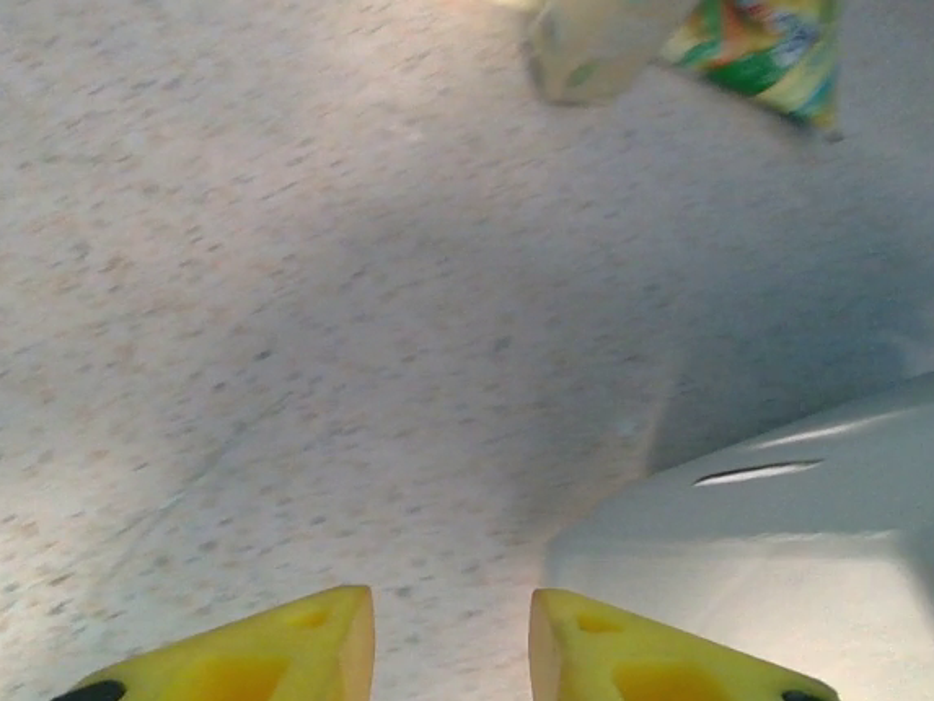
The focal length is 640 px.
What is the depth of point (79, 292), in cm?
21.2
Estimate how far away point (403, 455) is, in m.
0.234
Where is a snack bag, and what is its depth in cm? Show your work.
Pixel: (766, 49)
Endpoints: (668, 63), (836, 67)
Apparent size = √((836 - 668)² + (67 - 63)²) = 168 px
Real size ≈ 9.2 cm
Depth = focal length × real size / apparent size = 640 × 9.2 / 168 = 35.0 cm
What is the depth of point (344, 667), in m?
0.073
